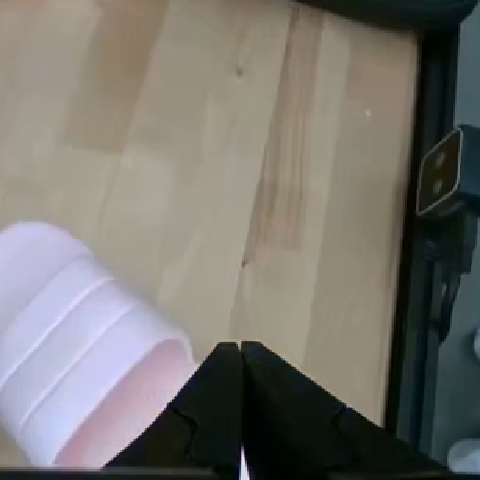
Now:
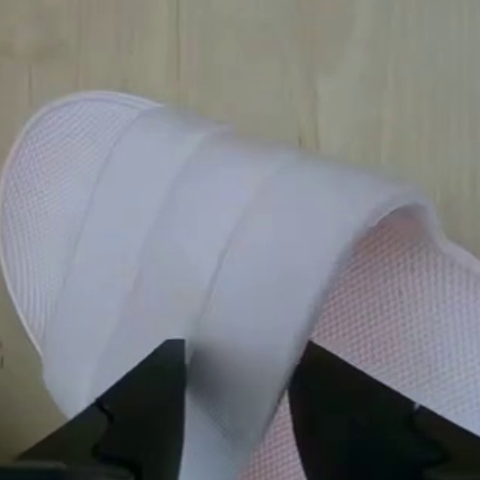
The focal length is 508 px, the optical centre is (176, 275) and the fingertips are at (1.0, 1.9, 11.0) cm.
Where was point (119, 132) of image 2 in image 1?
[66, 259]
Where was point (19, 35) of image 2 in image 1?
[8, 168]
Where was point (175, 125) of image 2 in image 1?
[96, 268]
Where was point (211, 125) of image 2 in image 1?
[113, 275]
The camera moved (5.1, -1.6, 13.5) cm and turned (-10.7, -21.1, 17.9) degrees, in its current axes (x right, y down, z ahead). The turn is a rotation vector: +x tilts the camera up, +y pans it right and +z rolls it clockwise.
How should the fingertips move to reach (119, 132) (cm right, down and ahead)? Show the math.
In image 1: (66, 259)
Lens distortion: small
Without the rotation = (66, 259) rotated by (10.7, 21.1, -17.9) degrees = (238, 169)
Shift in x = 238 - 119 = 119 px
Pixels from centre = 238 - 176 = 62 px
Depth = (focal length * move right - pixels from centre * move ahead) / shift = (508 * 5.1 - 62 * 13.5) / 119 = (2590.8 - 837) / 119 = 1753.8 / 119 = 14.7 cm
Right of the camera = (x - centre x) * depth / focal length = (119 - 176) * 14.7 / 508 = -1.6 cm
Down from the camera = (y - centre y) * depth / focal length = (132 - 275) * 14.7 / 508 = -4.1 cm
Offset = (right, down, depth) - fingertips = (-1.6, -4.1, 14.7) - (1.0, 1.9, 11.0) = (-2.6, -6.0, 3.7) cm
Between the fingers? no
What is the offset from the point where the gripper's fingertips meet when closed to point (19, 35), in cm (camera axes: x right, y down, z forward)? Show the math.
In image 1: (8, 168)
Lens distortion: small
Without the rotation = (8, 168) rotated by (10.7, 21.1, -17.9) degrees = (156, 103)
Shift in x = 156 - 19 = 137 px
Pixels from centre = 156 - 176 = -20 px
Depth = (focal length * move right - pixels from centre * move ahead) / shift = (508 * 5.1 - (-20) * 13.5) / 137 = (2590.8 - (-270)) / 137 = 2860.8 / 137 = 20.9 cm
Right of the camera = (x - centre x) * depth / focal length = (19 - 176) * 20.9 / 508 = -6.5 cm
Down from the camera = (y - centre y) * depth / focal length = (35 - 275) * 20.9 / 508 = -9.9 cm
Offset = (right, down, depth) - fingertips = (-6.5, -9.9, 20.9) - (1.0, 1.9, 11.0) = (-7.5, -11.8, 9.9) cm
Between the fingers? no
